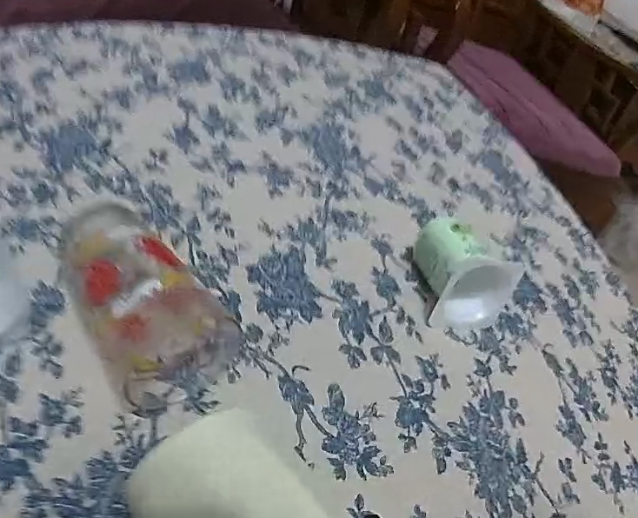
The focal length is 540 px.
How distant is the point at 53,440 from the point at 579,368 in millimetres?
399

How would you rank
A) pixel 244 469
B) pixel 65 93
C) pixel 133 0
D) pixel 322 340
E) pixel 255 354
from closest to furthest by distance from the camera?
pixel 244 469 → pixel 255 354 → pixel 322 340 → pixel 65 93 → pixel 133 0

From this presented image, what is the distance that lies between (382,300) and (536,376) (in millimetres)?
137

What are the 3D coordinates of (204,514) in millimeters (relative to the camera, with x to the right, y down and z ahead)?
(-40, 93, 176)

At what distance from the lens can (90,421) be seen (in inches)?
9.51

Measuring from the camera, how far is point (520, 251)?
495 mm

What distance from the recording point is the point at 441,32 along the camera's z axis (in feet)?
2.905

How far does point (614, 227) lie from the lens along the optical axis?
1410mm

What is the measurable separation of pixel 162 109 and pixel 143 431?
324 millimetres

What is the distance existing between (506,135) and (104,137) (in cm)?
52.9

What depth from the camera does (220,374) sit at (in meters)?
0.288

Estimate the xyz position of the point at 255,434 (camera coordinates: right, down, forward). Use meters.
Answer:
(-0.024, 0.071, 0.206)

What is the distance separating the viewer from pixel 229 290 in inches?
13.00

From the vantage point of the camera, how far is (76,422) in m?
0.238

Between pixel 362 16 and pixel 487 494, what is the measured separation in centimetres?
80.7

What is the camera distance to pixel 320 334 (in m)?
0.333

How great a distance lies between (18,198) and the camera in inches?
13.18

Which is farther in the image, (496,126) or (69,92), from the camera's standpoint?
(496,126)

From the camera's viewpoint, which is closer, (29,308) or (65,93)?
(29,308)

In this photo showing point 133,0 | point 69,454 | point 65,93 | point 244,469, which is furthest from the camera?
point 133,0

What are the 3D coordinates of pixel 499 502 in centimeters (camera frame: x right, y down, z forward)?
(11.9, 13.8, 29.2)

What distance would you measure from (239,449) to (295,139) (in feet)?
1.159

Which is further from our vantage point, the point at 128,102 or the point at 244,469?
the point at 128,102
